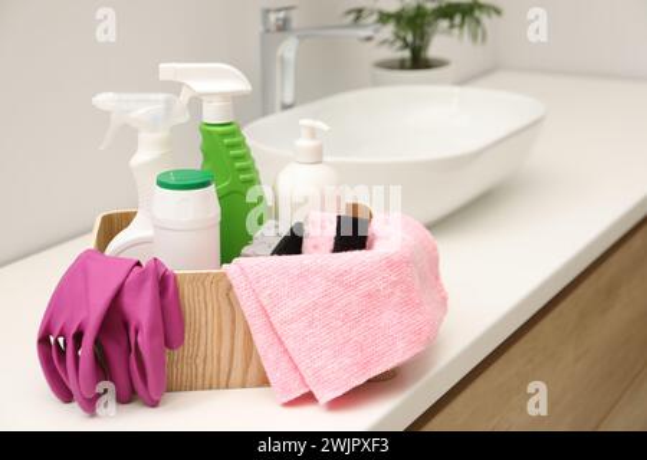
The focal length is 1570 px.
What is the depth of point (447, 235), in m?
1.845
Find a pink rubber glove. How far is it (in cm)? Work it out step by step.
Pixel: (78, 322)
Opposite edges: (58, 397), (98, 252)
Size in pixels = sqrt((98 - 58)^2 + (397 - 252)^2) = 150 px
Real size: about 13.2 cm
Depth = focal length * real size / size in pixels = 1570 * 13.2 / 150 = 138.2 cm
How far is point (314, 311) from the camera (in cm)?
140.7
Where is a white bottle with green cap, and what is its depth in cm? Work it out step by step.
Pixel: (186, 220)
Opposite edges: (181, 170), (190, 269)
Size in pixels = sqrt((190 - 181)^2 + (269 - 170)^2) = 99 px
Real size: about 9.1 cm
Depth = focal length * real size / size in pixels = 1570 * 9.1 / 99 = 144.3 cm
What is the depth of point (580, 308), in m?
1.831
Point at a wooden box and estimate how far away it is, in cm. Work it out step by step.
Pixel: (203, 327)
Opposite edges: (117, 212), (248, 387)
Size in pixels = sqrt((248 - 117)^2 + (387 - 212)^2) = 219 px
Real size: about 19.9 cm
Depth = focal length * real size / size in pixels = 1570 * 19.9 / 219 = 142.7 cm
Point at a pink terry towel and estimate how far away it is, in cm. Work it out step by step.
Pixel: (342, 309)
Opposite edges: (256, 341), (437, 272)
Size in pixels = sqrt((437 - 256)^2 + (341 - 272)^2) = 194 px
Real size: about 17.4 cm
Depth = focal length * real size / size in pixels = 1570 * 17.4 / 194 = 140.8 cm
